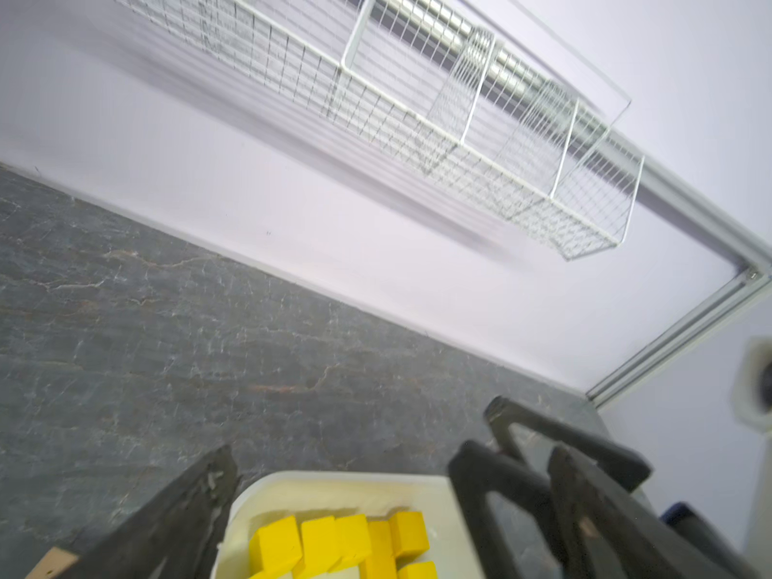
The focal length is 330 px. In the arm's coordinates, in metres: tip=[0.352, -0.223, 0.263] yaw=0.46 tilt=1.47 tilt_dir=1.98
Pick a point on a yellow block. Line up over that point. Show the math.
Yellow block: at (275, 547)
Going straight down, the gripper lands: below the image
Error right in the image ≈ 0.022 m
Error up in the image ≈ 0.054 m
Image right, in the arm's axes = (cos(yaw), sin(yaw)) = (cos(0.46), sin(0.46)) = (0.896, 0.444)
Image up, in the arm's axes = (-sin(yaw), cos(yaw)) = (-0.444, 0.896)
Move = error right × image right + error up × image up = 0.022 × (0.896, 0.444) + 0.054 × (-0.444, 0.896) = (-0.004, 0.058) m
Goal = tip + move = (0.352, -0.223) + (-0.004, 0.058) = (0.348, -0.165) m
Distance to move = √((-0.004)² + 0.058²) = 0.058 m
Lined up already (within 0.02 m)? 0.058 ≥ 0.02, so no
